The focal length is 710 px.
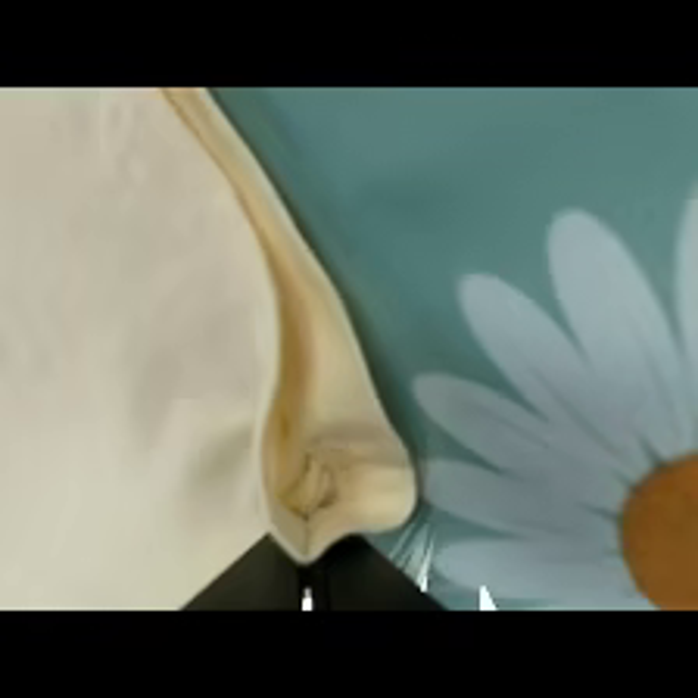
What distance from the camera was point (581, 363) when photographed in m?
0.125

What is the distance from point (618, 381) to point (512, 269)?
1.07 inches

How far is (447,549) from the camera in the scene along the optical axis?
164 millimetres

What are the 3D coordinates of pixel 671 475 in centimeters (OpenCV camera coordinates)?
(6.7, 1.6, 13.0)

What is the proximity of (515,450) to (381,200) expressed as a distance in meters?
0.056

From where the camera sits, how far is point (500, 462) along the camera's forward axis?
0.482 feet

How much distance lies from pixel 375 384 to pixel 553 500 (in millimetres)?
43

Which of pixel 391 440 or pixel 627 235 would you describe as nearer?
pixel 627 235

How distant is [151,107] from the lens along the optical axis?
0.492 ft

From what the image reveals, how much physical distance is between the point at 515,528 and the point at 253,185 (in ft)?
0.297

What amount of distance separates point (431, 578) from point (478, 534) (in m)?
0.019

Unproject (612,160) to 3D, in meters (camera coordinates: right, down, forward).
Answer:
(0.048, -0.035, 0.110)

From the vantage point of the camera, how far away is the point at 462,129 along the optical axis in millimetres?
120

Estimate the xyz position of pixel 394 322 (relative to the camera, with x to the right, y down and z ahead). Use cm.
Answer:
(1.9, -1.3, 14.6)

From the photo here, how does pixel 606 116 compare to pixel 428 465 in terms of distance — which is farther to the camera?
pixel 428 465

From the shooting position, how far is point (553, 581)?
0.152m

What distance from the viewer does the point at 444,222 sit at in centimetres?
13.1

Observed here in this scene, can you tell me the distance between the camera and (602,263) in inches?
4.67

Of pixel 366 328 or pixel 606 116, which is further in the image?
pixel 366 328

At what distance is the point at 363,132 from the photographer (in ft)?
0.422
